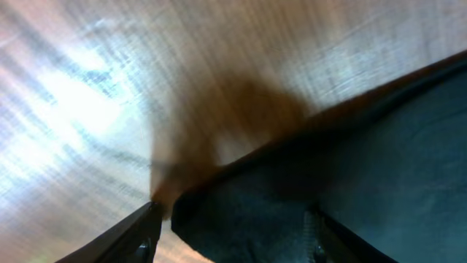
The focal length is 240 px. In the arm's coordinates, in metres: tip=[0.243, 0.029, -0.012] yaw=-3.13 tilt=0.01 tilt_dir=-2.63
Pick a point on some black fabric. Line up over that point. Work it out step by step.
Black fabric: pixel (376, 165)
Where the gripper would land: (231, 216)
Gap right in the picture ≈ 0.050 m
Gap up in the picture ≈ 0.027 m
Picture right, in the arm's axes = (cos(yaw), sin(yaw)) = (cos(-3.13), sin(-3.13)) = (-1.000, -0.012)
Picture up, in the arm's axes = (-sin(yaw), cos(yaw)) = (0.012, -1.000)
Move = gap right × picture right + gap up × picture up = 0.050 × (-1.000, -0.012) + 0.027 × (0.012, -1.000) = (-0.050, -0.028) m
New position = tip + move = (0.243, 0.029) + (-0.050, -0.028) = (0.193, 0.001) m
Length of the move = √((-0.050)² + (-0.028)²) = 0.057 m
Already lined up (within 0.02 m)? 0.057 ≥ 0.02, so no
